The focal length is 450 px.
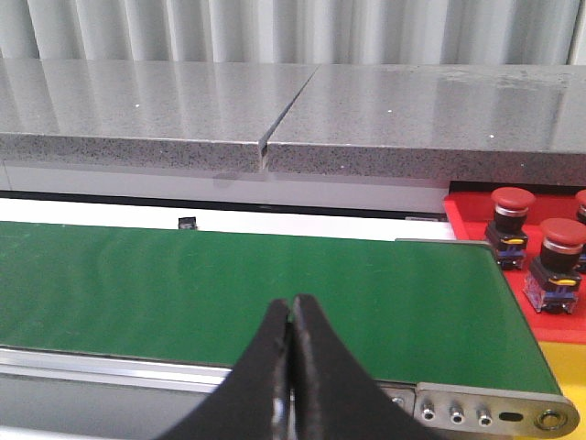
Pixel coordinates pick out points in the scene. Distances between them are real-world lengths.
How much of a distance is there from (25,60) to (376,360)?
1236 millimetres

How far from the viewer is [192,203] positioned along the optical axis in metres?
0.59

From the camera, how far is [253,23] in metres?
1.09

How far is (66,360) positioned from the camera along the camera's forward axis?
0.874 ft

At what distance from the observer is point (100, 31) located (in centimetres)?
115.5

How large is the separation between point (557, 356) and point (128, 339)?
0.29 metres

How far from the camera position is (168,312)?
0.30m

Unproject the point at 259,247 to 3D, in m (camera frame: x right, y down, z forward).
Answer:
(-0.025, 0.030, 0.367)

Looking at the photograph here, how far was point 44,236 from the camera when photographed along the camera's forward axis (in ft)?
1.28

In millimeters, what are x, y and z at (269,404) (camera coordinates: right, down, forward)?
(-3, 29, 69)

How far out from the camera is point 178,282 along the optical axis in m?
0.33

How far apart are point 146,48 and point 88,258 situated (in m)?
0.93

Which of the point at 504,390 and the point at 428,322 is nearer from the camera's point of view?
the point at 504,390

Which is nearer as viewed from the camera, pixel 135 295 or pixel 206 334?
pixel 206 334

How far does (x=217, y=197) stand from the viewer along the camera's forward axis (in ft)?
1.93

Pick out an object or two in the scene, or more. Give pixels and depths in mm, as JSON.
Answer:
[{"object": "red tray", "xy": [472, 218], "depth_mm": 533}, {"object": "yellow tray", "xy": [566, 362], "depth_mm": 321}]

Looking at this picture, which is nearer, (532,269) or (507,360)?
(507,360)

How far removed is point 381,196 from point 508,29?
2.229 feet
